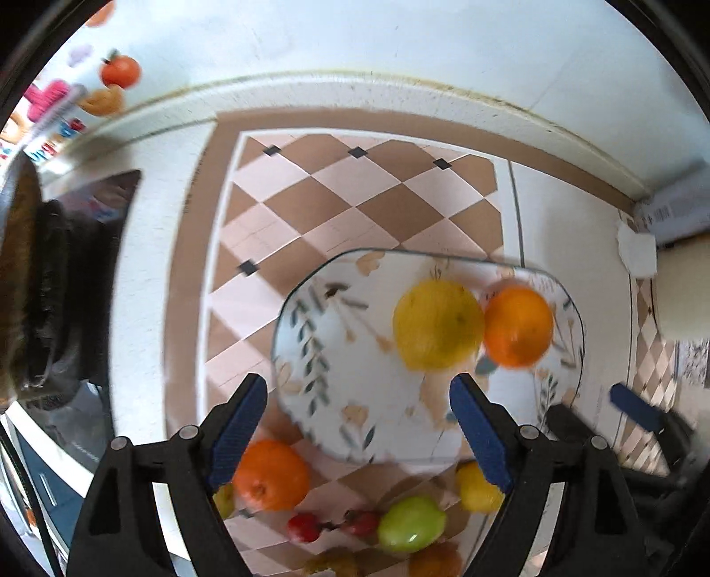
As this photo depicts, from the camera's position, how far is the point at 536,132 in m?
0.214

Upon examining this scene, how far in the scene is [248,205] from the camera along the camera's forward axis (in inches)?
8.67

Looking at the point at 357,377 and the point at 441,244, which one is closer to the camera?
the point at 357,377

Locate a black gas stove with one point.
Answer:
(48, 289)

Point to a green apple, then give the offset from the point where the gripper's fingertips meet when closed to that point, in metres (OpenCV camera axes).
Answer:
(410, 524), offset (0.042, 0.140, 0.027)

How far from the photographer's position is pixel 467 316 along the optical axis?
154 mm

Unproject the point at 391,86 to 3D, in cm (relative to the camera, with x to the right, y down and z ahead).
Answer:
(3.3, -20.4, 19.8)

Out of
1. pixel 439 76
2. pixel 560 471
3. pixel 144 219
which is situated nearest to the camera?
pixel 560 471

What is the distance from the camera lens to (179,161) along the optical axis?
22.2 cm

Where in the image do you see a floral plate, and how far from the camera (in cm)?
(350, 382), 20.2 cm

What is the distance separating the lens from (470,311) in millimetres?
156

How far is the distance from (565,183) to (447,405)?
29.8 cm

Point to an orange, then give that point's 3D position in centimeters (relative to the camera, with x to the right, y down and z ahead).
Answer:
[517, 326], at (11.2, 1.8, 16.6)

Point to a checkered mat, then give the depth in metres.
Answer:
(355,195), 0.225 metres

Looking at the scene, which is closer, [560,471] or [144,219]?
[560,471]

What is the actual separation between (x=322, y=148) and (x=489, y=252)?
0.183m

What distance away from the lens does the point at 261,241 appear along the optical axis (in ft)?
0.714

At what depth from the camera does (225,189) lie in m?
0.221

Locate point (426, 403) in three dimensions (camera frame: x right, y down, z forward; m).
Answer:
(0.056, 0.082, 0.203)

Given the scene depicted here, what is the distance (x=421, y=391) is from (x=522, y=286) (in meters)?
0.113

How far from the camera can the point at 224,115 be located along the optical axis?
0.738 feet

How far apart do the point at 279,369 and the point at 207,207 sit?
0.543 ft

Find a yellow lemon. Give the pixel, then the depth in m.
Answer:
(437, 324), 0.154 m
